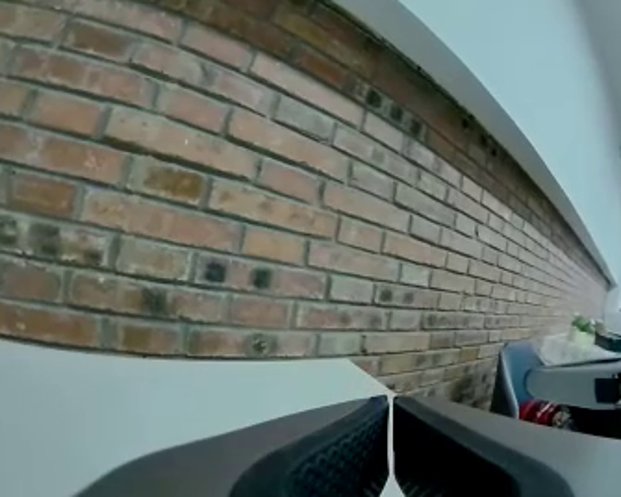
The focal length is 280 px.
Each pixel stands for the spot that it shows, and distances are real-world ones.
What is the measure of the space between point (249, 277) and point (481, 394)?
1044 millimetres

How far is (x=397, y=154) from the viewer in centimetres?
60.8

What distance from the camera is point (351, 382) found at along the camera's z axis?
0.469 meters

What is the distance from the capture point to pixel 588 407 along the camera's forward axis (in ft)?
0.410

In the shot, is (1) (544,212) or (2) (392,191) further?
(1) (544,212)

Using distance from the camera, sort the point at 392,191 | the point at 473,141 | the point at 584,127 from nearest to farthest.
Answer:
the point at 392,191, the point at 473,141, the point at 584,127

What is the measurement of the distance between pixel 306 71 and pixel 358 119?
0.141 m

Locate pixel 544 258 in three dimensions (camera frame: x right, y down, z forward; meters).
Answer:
(1.175, 0.040, 1.106)

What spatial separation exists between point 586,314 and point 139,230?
11.162 ft

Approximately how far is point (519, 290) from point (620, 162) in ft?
9.459

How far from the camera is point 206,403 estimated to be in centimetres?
34.2

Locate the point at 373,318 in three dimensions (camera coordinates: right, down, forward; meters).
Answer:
(0.140, 0.160, 0.617)

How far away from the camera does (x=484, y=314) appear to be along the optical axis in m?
0.853

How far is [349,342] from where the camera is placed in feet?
1.942

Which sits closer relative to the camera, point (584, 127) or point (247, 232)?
point (247, 232)

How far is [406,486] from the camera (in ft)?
0.259

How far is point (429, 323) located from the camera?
2.332ft

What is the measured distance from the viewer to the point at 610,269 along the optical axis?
6.149 ft

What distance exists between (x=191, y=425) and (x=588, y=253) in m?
2.838

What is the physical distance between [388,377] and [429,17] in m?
0.818

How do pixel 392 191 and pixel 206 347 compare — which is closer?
pixel 206 347

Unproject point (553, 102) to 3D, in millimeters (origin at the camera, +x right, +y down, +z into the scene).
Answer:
(851, -570, 721)

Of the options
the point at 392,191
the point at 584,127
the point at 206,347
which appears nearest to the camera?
the point at 206,347
